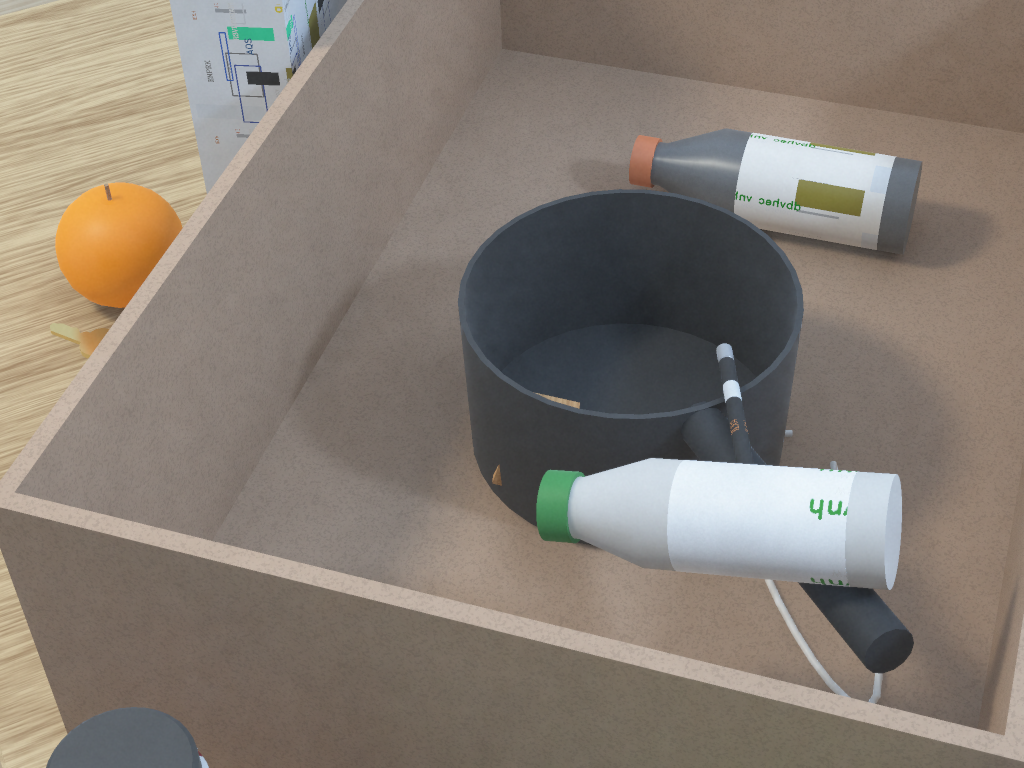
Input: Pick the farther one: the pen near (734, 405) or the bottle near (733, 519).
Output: The pen
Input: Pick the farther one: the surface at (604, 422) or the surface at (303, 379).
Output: The surface at (303, 379)
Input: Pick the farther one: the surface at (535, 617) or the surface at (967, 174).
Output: The surface at (967, 174)
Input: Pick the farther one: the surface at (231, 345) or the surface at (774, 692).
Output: The surface at (231, 345)
